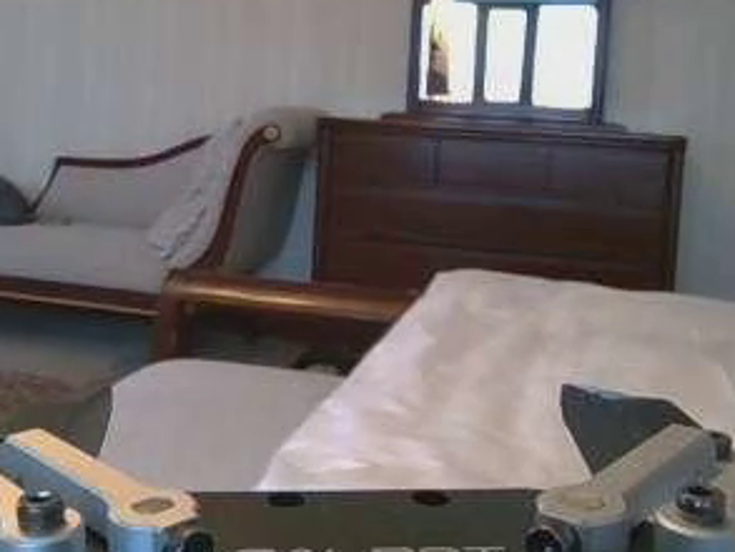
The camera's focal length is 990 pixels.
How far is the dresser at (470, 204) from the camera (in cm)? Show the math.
Physical span ≈ 110.4 cm
Edges: (316, 198), (677, 213)
Span in the image = √((677 - 316)² + (213 - 198)²) = 361 px
Depth = focal length · physical span / span in the image = 990 · 110.4 / 361 = 302.8 cm
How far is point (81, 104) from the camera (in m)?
3.877
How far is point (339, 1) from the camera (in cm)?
360.4
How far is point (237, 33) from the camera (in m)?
3.707
